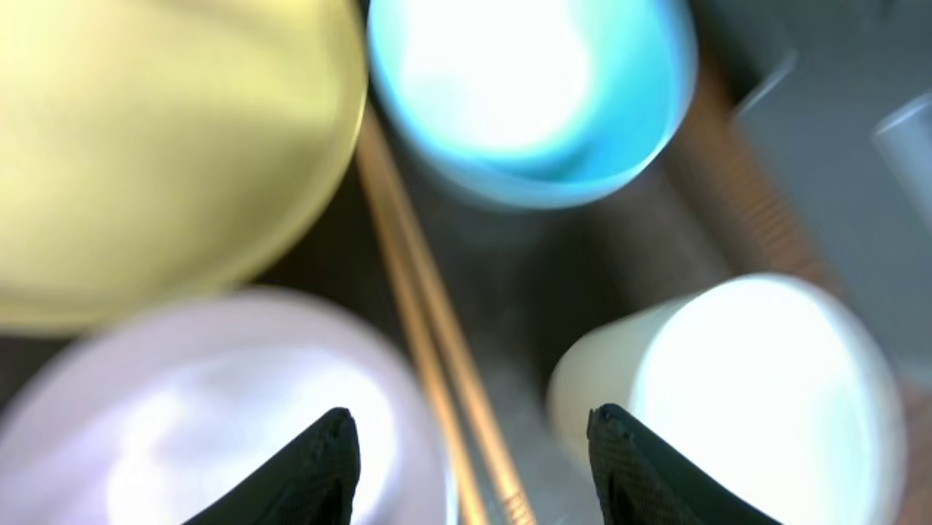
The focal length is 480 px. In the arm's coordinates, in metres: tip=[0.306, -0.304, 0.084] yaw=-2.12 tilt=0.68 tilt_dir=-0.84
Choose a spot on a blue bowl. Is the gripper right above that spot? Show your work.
Blue bowl: pixel (535, 88)
Where the gripper would land: (417, 398)
Gap right in the image ~ 0.051 m
Gap up in the image ~ 0.135 m
Image right, in the arm's axes = (cos(yaw), sin(yaw)) = (cos(-2.12), sin(-2.12)) = (-0.522, -0.853)
Image up, in the arm's axes = (-sin(yaw), cos(yaw)) = (0.853, -0.522)
Move = gap right * image right + gap up * image up = 0.051 * (-0.522, -0.853) + 0.135 * (0.853, -0.522) = (0.089, -0.114) m
Goal = tip + move = (0.306, -0.304) + (0.089, -0.114) = (0.395, -0.418) m
Distance to move = sqrt(0.089**2 + (-0.114)**2) = 0.145 m
Lined up (within 0.02 m)? 0.145 >= 0.02, so no
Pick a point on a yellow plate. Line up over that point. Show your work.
Yellow plate: pixel (182, 101)
Where the gripper would land: (417, 398)
Gap right in the image ~ -0.094 m
Gap up in the image ~ 0.111 m
Image right, in the arm's axes = (cos(yaw), sin(yaw)) = (cos(-2.12), sin(-2.12)) = (-0.522, -0.853)
Image up, in the arm's axes = (-sin(yaw), cos(yaw)) = (0.853, -0.522)
Move = gap right * image right + gap up * image up = -0.094 * (-0.522, -0.853) + 0.111 * (0.853, -0.522) = (0.144, 0.022) m
Goal = tip + move = (0.306, -0.304) + (0.144, 0.022) = (0.450, -0.282) m
Distance to move = sqrt(0.144**2 + 0.022**2) = 0.146 m
Already lined up (within 0.02 m)? 0.146 >= 0.02, so no
